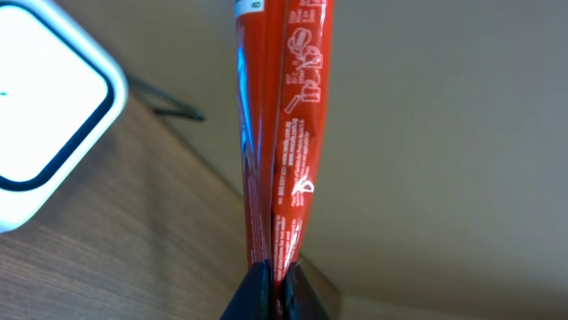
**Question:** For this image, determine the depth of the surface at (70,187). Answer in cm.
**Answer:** 25.2 centimeters

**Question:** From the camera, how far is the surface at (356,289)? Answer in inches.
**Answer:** 28.6 inches

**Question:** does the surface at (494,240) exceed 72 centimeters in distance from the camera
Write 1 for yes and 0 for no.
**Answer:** 0

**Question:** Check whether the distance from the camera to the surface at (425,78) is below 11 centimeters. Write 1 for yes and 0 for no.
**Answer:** 0

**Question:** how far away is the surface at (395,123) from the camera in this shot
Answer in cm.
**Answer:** 26.2 centimeters

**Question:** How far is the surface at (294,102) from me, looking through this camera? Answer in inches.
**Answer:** 3.3 inches

